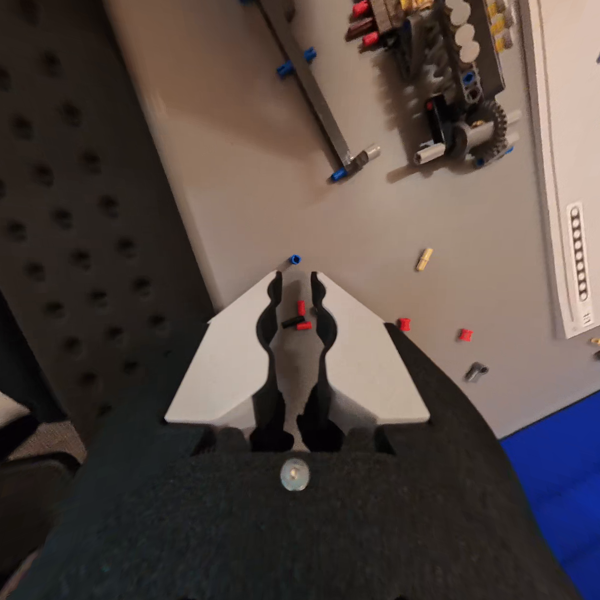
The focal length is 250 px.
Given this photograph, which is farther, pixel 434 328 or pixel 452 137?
pixel 434 328

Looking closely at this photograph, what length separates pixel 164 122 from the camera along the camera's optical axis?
144 mm

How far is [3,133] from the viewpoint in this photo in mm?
119

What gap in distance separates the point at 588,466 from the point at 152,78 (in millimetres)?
360

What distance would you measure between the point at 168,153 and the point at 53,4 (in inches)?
2.69

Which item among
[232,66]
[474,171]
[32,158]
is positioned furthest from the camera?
[474,171]

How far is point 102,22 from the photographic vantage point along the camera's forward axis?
125mm

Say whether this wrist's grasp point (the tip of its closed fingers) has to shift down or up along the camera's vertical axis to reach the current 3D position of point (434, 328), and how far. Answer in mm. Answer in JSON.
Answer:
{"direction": "down", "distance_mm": 36}

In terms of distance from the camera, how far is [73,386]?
143 millimetres

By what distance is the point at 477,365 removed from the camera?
0.628ft

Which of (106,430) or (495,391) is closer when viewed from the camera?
(106,430)

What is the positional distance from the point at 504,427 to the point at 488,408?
0.025 meters

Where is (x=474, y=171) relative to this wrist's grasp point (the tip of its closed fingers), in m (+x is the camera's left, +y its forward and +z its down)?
(-0.119, 0.018, -0.072)

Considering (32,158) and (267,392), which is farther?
(32,158)

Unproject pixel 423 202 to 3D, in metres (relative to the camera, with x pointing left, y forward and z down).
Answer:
(-0.083, 0.170, -0.066)

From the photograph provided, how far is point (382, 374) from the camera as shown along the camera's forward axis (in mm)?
75

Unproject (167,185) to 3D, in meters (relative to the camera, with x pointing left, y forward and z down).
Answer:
(0.076, 0.145, -0.066)

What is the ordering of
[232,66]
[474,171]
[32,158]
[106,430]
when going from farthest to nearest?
[474,171], [232,66], [32,158], [106,430]

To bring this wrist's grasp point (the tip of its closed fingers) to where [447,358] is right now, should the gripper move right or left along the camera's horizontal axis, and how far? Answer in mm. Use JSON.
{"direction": "right", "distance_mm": 114}

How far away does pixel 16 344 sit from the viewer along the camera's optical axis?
20.4 centimetres

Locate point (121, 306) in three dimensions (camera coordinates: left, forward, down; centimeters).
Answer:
(9.8, 13.9, 0.3)

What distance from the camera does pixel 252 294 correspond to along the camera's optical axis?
0.364ft

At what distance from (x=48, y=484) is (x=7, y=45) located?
280 millimetres

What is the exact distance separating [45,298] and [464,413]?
0.632 feet

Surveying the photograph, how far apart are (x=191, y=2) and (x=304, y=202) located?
0.391ft

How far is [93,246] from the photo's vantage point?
0.132 metres

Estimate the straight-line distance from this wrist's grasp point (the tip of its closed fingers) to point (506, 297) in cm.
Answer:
16.1
